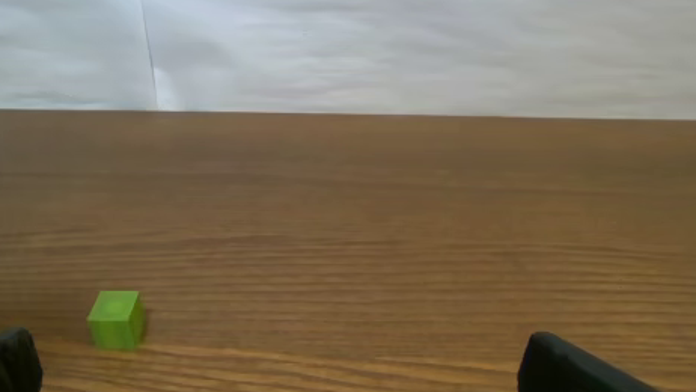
For the green cube, the width is 3.4 cm.
The green cube has a depth from the camera of 30.5 cm.
